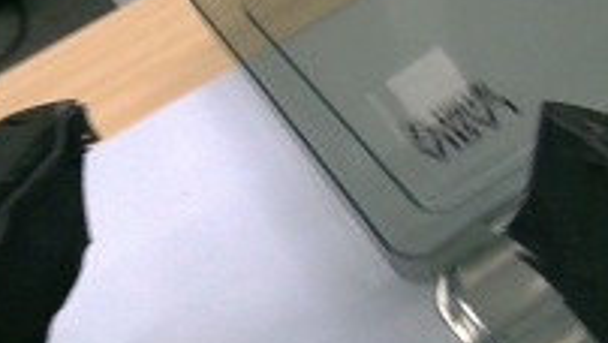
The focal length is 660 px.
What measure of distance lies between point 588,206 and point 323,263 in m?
0.091

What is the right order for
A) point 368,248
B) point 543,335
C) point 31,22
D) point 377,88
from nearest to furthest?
point 543,335
point 368,248
point 377,88
point 31,22

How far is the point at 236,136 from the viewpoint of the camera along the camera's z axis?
208mm

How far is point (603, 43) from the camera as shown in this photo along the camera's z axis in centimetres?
19.3

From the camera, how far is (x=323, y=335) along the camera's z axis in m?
0.163

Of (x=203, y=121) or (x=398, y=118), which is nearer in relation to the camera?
(x=398, y=118)

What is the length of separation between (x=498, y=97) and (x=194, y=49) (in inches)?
5.23

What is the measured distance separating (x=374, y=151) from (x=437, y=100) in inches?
1.01

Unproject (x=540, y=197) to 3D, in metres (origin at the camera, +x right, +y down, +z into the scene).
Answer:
(0.037, 0.004, 0.105)

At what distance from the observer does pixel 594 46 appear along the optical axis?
193 millimetres

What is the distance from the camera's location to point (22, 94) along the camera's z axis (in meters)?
0.278

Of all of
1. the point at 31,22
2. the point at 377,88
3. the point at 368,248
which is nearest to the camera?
the point at 368,248

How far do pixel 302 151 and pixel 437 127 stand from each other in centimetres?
4.0

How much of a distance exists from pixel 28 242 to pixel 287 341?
9.5cm

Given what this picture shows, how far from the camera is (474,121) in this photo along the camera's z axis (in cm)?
18.6

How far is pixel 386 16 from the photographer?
0.730ft

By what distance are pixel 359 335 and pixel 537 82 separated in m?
0.089

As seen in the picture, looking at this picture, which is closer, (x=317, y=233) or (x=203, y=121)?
(x=317, y=233)

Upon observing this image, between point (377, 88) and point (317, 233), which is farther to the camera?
point (377, 88)

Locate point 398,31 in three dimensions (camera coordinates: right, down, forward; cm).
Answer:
(3.1, -4.6, 21.7)

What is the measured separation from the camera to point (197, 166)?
0.670 feet

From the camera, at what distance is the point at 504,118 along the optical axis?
18.4 cm

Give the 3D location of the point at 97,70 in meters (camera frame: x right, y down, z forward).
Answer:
(-0.089, -0.044, 0.277)
